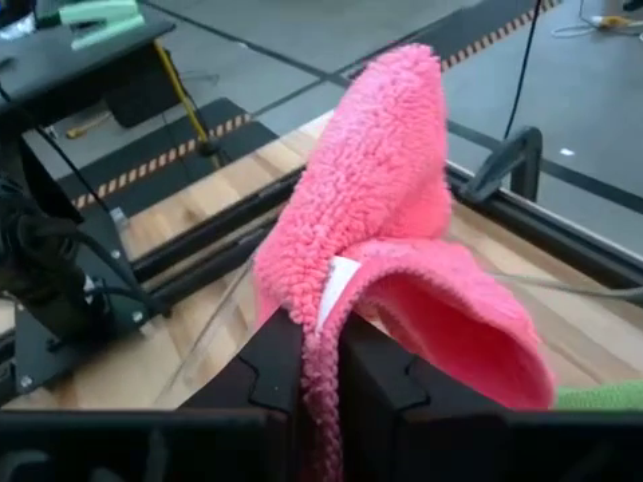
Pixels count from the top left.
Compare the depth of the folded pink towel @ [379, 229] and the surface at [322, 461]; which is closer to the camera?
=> The surface at [322, 461], by the look of it.
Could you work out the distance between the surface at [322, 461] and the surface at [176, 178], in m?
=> Approximately 2.146 metres.
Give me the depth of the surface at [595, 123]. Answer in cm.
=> It's 183.9 centimetres away.
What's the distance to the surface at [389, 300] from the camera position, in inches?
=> Approximately 4.6 inches.
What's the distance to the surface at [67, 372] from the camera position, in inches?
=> Somewhere near 14.6 inches.
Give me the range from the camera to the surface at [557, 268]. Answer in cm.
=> The camera is 35.2 centimetres from the surface at [557, 268].
